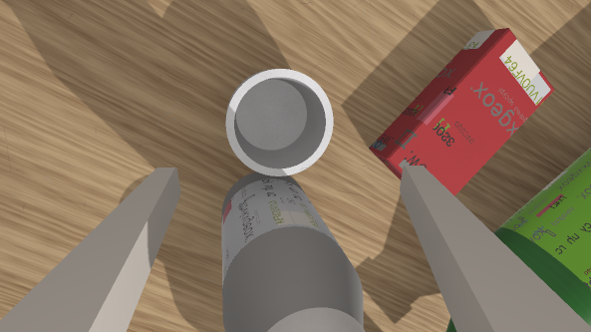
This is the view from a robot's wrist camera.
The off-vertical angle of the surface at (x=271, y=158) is 4°.
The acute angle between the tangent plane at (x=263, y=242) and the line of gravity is 0°.
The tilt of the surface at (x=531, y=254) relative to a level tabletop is 72°.
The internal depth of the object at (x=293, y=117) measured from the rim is 1 in.
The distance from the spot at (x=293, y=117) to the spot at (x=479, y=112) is 3 in.
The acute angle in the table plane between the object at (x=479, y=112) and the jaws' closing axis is 46°.
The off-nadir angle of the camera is 19°.
